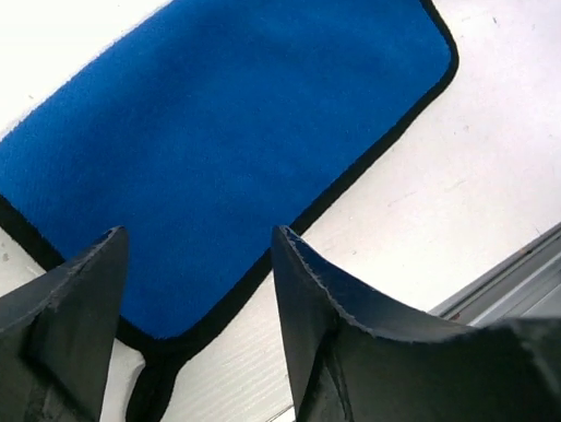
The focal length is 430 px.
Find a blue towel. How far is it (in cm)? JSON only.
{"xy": [221, 126], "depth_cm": 22.7}
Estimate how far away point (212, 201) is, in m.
0.22
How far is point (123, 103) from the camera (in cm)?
20.7
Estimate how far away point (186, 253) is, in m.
0.21
